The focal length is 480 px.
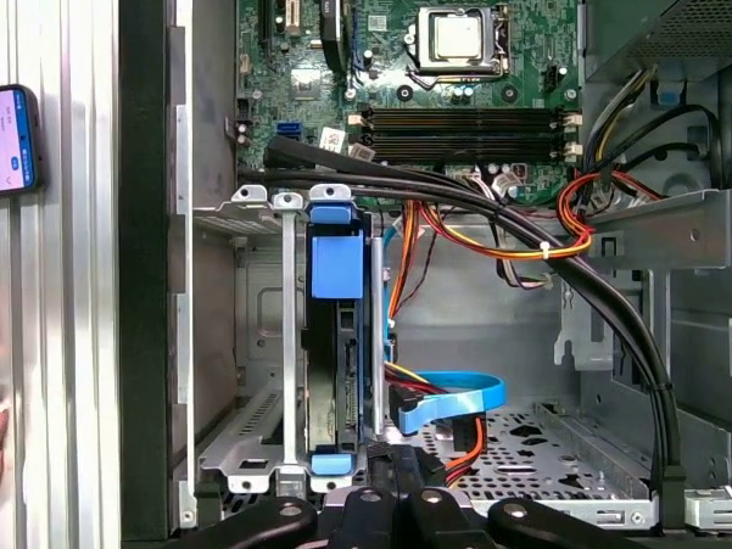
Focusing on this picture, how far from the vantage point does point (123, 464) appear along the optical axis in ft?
0.607

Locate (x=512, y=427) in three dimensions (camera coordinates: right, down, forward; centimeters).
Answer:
(9.7, 10.2, 31.8)

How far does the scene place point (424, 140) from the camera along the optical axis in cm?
33.6

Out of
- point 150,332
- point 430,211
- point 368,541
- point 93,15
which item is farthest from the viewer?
point 93,15

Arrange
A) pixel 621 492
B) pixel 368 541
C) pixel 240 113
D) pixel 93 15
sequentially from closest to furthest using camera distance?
1. pixel 368 541
2. pixel 621 492
3. pixel 240 113
4. pixel 93 15

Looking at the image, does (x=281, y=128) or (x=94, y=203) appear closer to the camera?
(x=281, y=128)

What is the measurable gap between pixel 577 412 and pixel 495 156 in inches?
7.59

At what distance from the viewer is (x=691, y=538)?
189mm

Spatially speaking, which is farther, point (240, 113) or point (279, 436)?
point (240, 113)

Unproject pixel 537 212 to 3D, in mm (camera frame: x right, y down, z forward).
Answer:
(123, -45, 346)

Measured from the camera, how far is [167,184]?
18.7cm

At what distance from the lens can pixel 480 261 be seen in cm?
35.9

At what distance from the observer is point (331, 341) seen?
205 millimetres

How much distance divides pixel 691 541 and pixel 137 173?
0.854ft

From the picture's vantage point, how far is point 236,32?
342 millimetres

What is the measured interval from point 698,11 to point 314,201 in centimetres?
23.6

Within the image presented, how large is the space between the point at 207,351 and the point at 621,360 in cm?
27.3

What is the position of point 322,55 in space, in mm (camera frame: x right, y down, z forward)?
(-31, -156, 342)

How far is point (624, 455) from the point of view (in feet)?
0.873

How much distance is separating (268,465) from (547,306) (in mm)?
238

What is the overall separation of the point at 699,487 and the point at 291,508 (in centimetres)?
21.0

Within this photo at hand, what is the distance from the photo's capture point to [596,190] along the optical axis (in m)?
0.339

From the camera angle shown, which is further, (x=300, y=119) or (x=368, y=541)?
(x=300, y=119)
